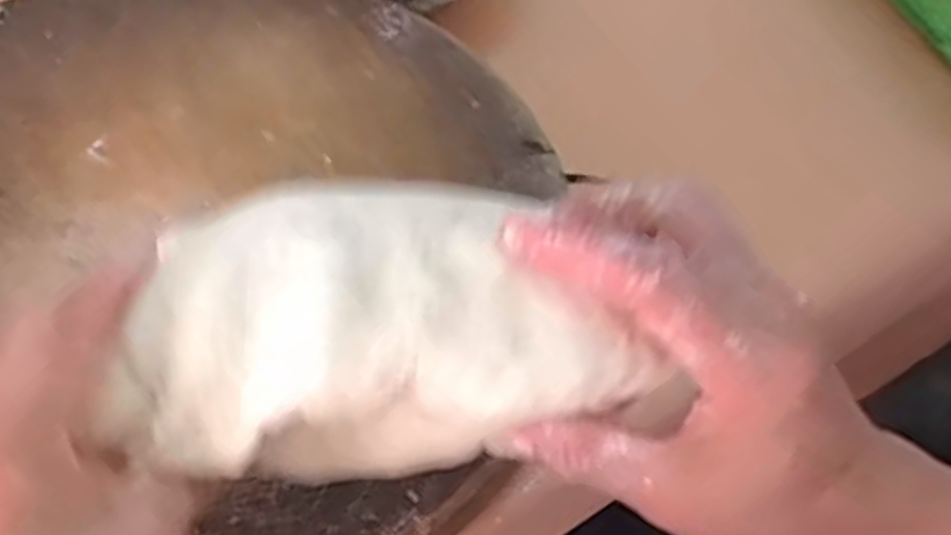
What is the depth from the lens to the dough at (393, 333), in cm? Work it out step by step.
Edges: (100, 384), (693, 384)
True span across the view: about 16.8 cm
Span in the image = 693 - 100 = 593 px
Focal length: about 920 px
Distance from the camera = focal length * true span / span in the image = 920 * 16.8 / 593 = 26.1 cm
